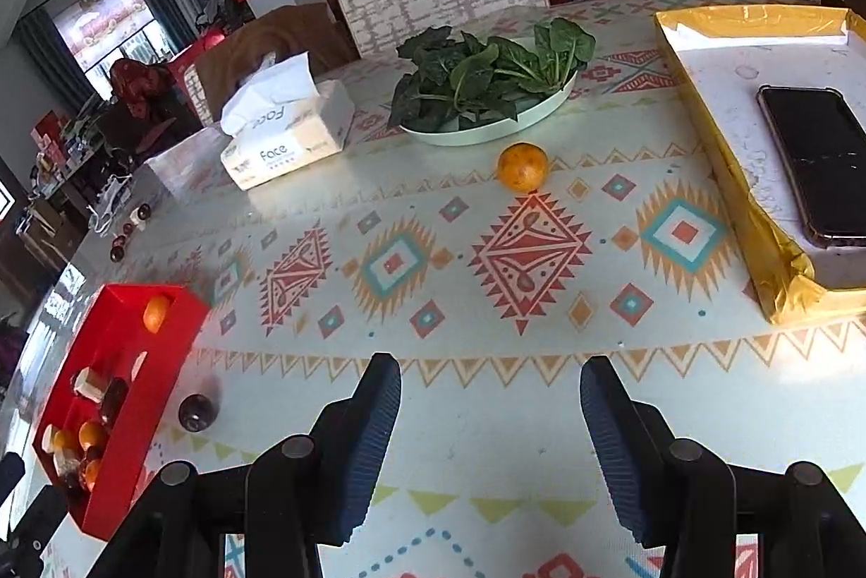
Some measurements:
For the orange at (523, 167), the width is 34 mm.
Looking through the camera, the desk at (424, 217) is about 309 mm away.
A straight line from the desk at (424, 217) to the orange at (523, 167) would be 83 mm long.
